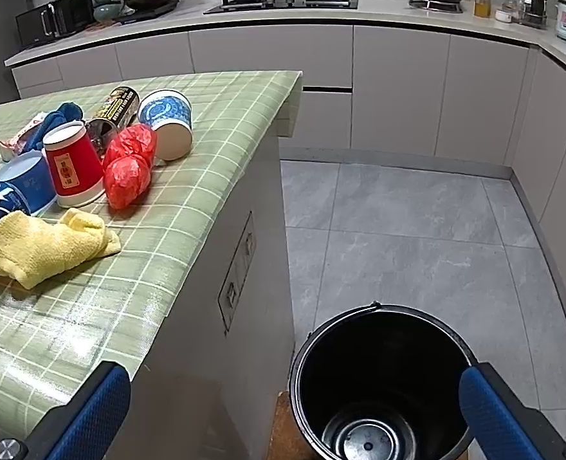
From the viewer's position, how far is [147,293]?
307 millimetres

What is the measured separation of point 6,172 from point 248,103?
1.186 ft

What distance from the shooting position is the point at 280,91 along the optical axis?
64.3 cm

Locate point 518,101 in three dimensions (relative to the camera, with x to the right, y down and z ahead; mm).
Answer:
(1115, -632, 1583)

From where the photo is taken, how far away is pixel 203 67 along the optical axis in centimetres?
181.8

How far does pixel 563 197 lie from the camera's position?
4.126 feet

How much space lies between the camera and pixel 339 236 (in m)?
1.640

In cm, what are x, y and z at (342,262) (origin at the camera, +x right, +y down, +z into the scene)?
(23.2, 12.5, 152.9)

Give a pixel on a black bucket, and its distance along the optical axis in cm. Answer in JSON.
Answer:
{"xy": [380, 387], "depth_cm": 60.6}

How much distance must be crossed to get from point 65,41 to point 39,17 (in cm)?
28.4

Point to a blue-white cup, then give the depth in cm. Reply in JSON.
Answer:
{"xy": [171, 120], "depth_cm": 43.8}

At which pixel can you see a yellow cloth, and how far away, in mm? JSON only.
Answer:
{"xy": [52, 246], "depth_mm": 307}

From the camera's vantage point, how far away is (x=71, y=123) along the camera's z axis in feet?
1.326

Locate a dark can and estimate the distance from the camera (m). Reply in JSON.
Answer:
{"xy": [113, 107], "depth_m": 0.514}

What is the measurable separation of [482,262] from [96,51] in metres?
2.164

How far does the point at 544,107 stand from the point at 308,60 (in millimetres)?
1084

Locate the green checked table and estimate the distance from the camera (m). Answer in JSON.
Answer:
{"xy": [84, 323], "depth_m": 0.284}

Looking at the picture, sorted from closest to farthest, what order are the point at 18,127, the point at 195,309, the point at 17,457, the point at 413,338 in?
the point at 17,457
the point at 195,309
the point at 413,338
the point at 18,127

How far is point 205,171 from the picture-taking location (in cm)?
43.6

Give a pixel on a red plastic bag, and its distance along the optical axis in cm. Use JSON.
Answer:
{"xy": [127, 168], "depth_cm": 37.6}

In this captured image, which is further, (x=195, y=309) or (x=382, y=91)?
(x=382, y=91)

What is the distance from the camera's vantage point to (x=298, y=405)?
0.417m

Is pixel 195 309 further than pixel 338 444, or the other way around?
pixel 338 444
